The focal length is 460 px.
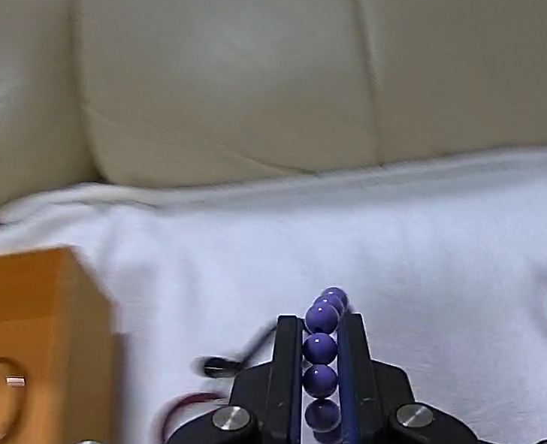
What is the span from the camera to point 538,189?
32.2cm

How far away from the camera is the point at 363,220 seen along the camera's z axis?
32.0 centimetres

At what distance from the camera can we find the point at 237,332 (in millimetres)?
261

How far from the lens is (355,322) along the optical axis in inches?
4.51

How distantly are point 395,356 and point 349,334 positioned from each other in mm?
143

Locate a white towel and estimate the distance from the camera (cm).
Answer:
(463,234), 29.7 cm

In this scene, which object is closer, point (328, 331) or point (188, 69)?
point (328, 331)

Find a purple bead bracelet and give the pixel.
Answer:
[321,347]

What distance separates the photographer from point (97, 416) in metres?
0.200

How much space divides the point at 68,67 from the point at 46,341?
246 mm

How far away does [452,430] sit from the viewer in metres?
0.072

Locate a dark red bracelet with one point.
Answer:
(188, 403)

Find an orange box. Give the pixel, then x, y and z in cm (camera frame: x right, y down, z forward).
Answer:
[71,294], at (-9.8, 3.5, 20.7)

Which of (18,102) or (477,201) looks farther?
(18,102)

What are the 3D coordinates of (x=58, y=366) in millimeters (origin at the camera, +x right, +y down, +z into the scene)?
(-95, 63, 180)

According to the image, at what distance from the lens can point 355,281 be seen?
0.279m

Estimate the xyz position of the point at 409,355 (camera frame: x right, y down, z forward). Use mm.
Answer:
(72, 73, 235)

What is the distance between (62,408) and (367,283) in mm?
186

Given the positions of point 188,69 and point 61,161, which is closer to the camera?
point 188,69

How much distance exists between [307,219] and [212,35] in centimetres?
16.0

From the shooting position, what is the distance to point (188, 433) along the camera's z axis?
77mm
